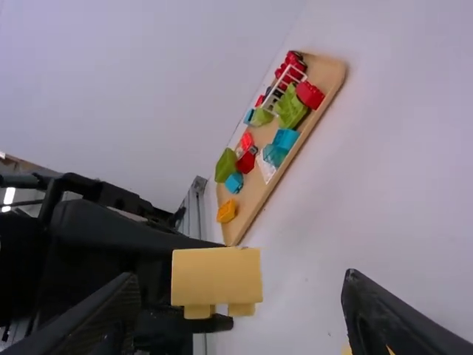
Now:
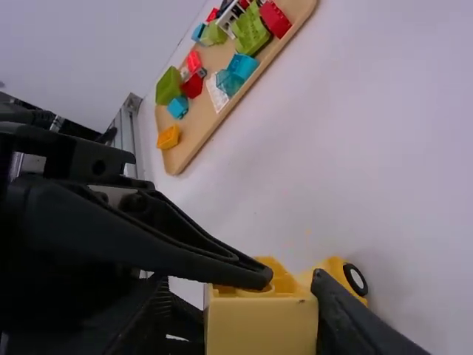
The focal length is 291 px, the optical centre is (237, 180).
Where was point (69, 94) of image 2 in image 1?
[147, 182]
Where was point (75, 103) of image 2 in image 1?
[151, 189]
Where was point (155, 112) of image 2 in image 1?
[216, 190]
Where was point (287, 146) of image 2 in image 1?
[331, 207]
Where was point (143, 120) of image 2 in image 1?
[207, 199]
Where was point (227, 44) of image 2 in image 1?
[273, 122]
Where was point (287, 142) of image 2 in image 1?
[331, 203]
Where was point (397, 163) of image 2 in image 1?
[445, 212]
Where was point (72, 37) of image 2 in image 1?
[149, 136]
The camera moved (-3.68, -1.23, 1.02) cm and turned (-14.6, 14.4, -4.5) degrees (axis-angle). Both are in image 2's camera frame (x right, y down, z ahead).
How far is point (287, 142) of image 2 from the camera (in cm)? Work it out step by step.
In image 1: (331, 203)
Lens distortion: small
With the camera's turn undone = (331, 203) rotated by (14.6, -14.4, 4.5) degrees = (256, 133)
Parallax in x = 256 - 287 = -31 px
Pixels from centre = 256 - 237 = 19 px
Depth = (focal length * move right - pixels from centre * move ahead) / parallax = (291 * (-3.68) - 19 * 1.02) / (-31) = (-1070.88 - 19.38) / (-31) = -1090.26 / (-31) = 35.2 cm
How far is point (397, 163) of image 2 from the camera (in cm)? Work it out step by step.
In image 1: (445, 212)
Lens distortion: small
With the camera's turn undone = (445, 212) rotated by (14.6, -14.4, 4.5) degrees = (349, 149)
Parallax in x = 349 - 397 = -48 px
Pixels from centre = 349 - 237 = 112 px
Depth = (focal length * move right - pixels from centre * move ahead) / parallax = (291 * (-3.68) - 112 * 1.02) / (-48) = (-1070.88 - 114.24) / (-48) = -1185.12 / (-48) = 24.7 cm
